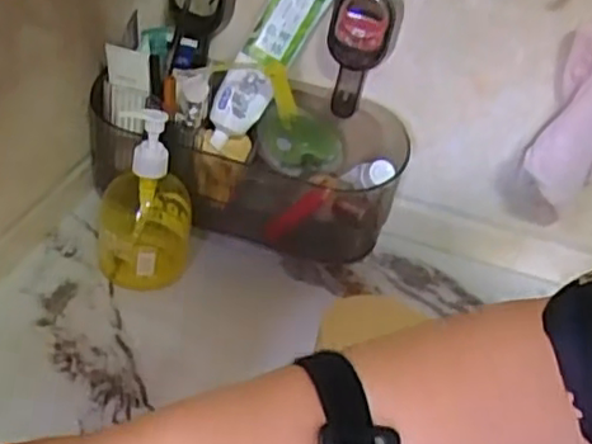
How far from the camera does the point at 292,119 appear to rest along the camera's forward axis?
2.444 feet

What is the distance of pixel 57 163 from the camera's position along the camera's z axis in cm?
73.2

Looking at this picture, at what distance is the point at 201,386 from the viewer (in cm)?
71.3

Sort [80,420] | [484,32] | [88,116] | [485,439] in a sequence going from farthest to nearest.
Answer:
[88,116], [484,32], [80,420], [485,439]

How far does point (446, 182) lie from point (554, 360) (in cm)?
44.1

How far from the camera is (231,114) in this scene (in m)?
0.718

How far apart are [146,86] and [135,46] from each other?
63 millimetres

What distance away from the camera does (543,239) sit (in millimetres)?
782

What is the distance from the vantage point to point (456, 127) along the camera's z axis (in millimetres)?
748

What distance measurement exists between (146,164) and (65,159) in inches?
5.24

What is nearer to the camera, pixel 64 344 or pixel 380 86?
pixel 64 344

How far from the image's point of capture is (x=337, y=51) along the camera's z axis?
2.314 ft

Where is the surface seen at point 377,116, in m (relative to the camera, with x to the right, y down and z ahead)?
(0.080, -0.105, 0.754)

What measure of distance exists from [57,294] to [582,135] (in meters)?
0.489

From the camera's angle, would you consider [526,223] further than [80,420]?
Yes

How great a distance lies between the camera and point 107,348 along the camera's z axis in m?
0.637

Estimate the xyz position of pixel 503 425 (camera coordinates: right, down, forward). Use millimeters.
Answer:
(92, 90, 352)

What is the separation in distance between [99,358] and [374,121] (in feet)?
1.143

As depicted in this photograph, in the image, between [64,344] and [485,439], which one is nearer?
[485,439]

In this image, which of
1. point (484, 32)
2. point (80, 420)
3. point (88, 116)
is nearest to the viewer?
point (80, 420)

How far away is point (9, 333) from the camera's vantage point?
2.034 feet

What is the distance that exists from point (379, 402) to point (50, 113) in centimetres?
48.0

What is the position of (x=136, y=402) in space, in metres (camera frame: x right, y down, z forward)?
(-0.125, 0.141, 0.589)
